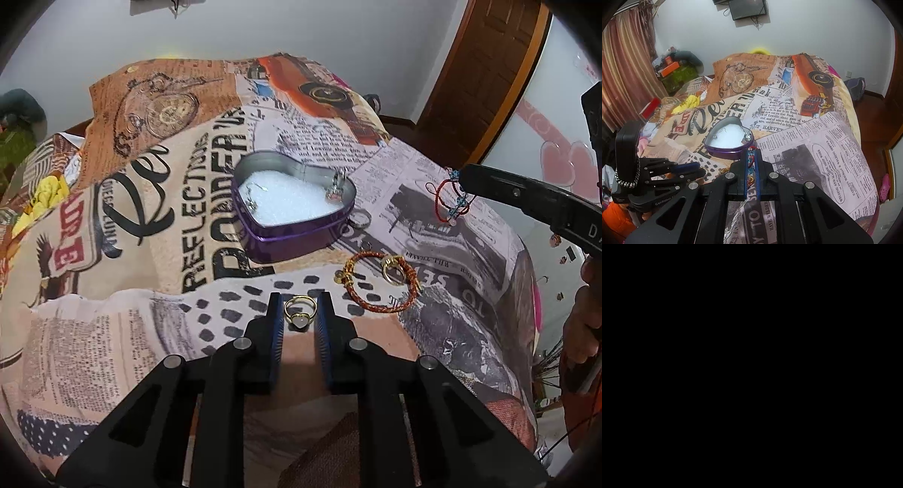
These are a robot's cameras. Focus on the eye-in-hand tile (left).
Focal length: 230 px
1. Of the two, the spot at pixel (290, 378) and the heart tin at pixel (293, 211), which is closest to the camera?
The spot at pixel (290, 378).
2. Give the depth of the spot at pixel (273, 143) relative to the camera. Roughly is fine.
26 centimetres.
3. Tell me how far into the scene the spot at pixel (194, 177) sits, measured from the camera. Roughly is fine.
20 centimetres.
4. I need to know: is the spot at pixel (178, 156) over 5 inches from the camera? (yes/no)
Yes.
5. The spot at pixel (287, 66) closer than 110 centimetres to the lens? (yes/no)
Yes.
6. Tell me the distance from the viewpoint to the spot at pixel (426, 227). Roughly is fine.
21 centimetres.
